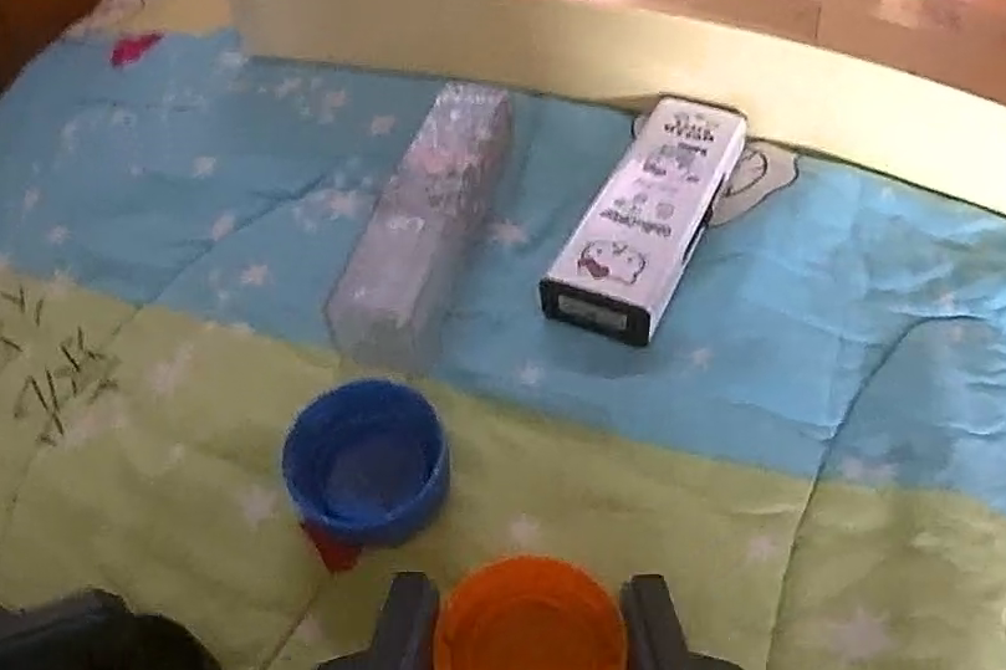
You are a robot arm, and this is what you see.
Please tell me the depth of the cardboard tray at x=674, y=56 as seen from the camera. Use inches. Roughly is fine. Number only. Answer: 7
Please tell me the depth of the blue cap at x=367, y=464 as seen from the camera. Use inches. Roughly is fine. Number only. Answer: 6
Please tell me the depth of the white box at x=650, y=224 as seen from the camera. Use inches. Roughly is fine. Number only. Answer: 7
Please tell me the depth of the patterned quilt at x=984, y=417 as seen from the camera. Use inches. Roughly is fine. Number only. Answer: 6
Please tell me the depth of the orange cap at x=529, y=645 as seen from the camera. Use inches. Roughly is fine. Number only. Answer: 5
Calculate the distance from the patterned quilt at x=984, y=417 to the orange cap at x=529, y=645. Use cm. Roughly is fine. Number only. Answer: 11
